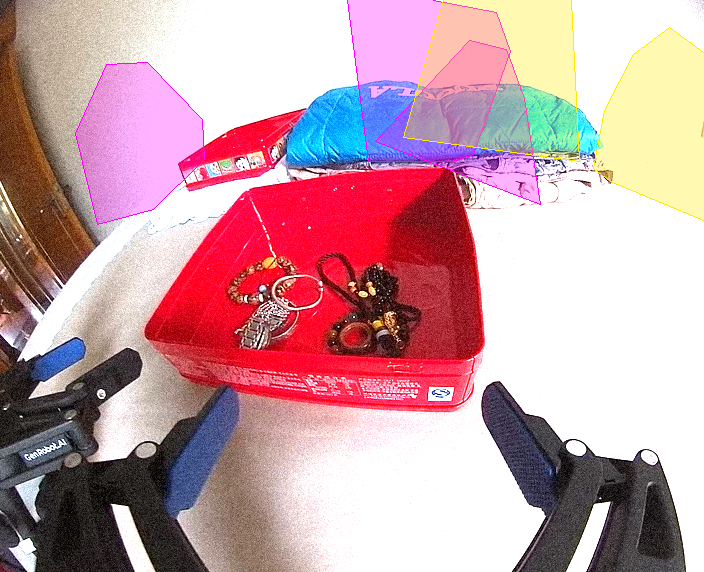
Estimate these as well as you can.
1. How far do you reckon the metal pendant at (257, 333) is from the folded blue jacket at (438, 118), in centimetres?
34.8 cm.
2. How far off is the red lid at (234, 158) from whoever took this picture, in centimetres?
49.0 cm.
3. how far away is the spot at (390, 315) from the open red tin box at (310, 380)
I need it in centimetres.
8.8 cm.
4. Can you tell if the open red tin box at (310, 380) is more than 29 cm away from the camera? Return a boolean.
False
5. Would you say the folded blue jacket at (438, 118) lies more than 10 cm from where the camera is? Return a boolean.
True
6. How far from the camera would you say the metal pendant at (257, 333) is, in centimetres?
24.0 cm.
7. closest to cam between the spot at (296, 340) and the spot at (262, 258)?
The spot at (296, 340).
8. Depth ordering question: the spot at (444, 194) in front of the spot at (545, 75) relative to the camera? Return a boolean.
True
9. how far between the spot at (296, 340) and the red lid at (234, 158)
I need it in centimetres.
40.2 cm.
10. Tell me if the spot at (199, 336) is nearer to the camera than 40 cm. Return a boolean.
True
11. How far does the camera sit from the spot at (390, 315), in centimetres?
23.8 cm.
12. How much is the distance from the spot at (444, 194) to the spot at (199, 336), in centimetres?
29.0 cm.
